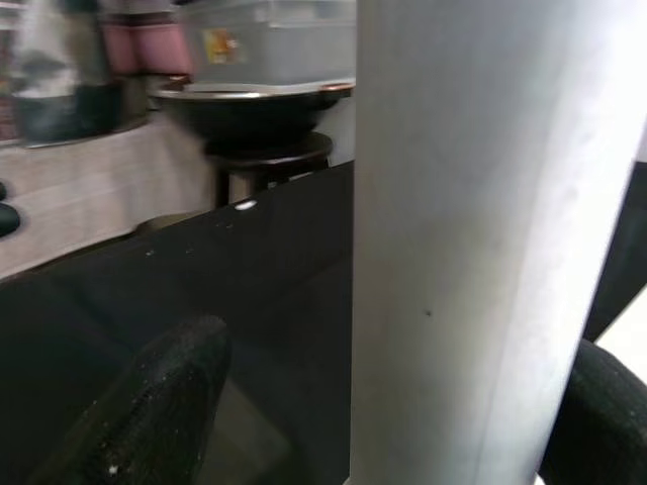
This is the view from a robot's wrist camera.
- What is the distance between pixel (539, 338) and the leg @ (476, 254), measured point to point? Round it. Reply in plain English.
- The direct distance between pixel (539, 338) and the leg @ (476, 254) works out to 2 cm.
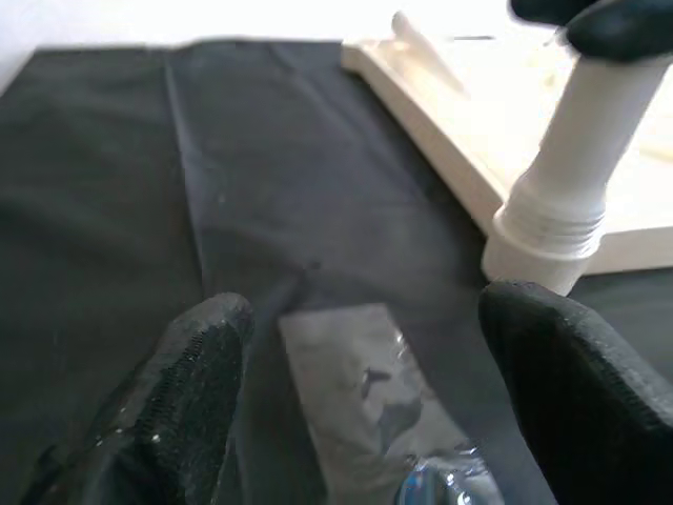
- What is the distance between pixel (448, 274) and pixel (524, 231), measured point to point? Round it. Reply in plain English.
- The direct distance between pixel (448, 274) and pixel (524, 231) works out to 6 cm.
